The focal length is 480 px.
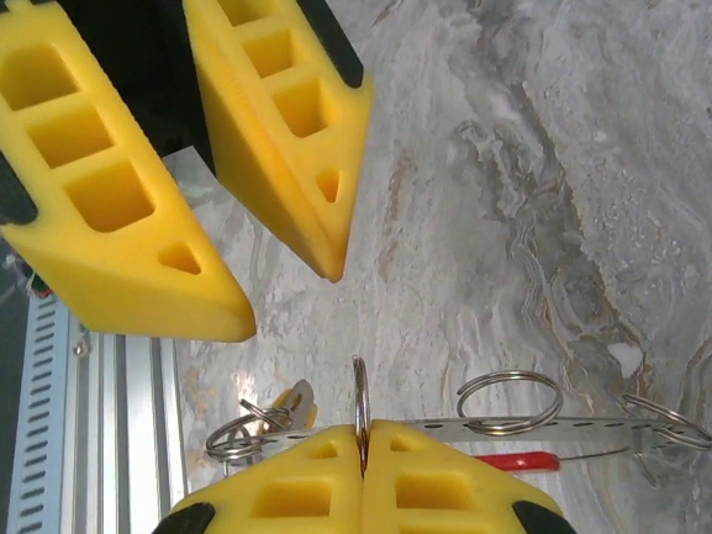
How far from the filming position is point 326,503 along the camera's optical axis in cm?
7.0

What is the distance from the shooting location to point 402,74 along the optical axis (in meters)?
0.453

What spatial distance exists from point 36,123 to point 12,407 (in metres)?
0.388

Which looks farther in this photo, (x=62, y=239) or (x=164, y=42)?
(x=164, y=42)

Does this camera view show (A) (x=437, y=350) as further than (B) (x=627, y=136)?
No

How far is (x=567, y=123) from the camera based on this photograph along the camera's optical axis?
387 mm

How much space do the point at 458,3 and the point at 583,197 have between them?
0.263 metres

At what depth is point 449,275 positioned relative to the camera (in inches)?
13.59

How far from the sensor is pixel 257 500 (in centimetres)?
6.8

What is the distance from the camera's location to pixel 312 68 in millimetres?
93

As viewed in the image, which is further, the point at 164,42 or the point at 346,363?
the point at 346,363

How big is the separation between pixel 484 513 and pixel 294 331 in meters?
0.296

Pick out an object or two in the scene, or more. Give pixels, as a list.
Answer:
- keyring (359, 417)
- perforated metal strip (578, 428)

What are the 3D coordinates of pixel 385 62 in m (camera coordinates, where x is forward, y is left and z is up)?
(0.466, -0.029, 0.199)

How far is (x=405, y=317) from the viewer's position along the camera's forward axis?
1.106 ft

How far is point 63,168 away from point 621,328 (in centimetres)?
31.8

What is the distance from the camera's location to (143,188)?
79 millimetres

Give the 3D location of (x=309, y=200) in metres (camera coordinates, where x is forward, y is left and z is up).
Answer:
(0.087, 0.008, 0.012)
